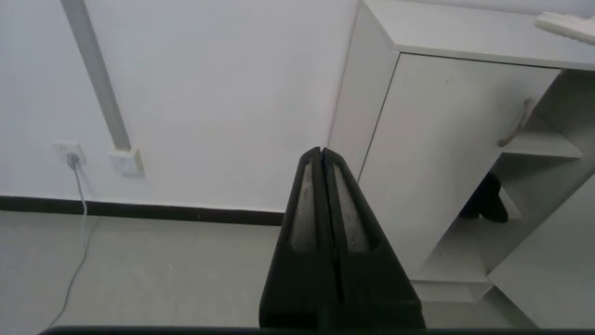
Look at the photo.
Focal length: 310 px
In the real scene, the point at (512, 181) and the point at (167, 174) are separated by 956 millimeters, point to point.
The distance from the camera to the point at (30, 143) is 819 millimeters.
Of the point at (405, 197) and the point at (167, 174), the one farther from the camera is the point at (167, 174).
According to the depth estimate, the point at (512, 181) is 801 millimeters from the camera.
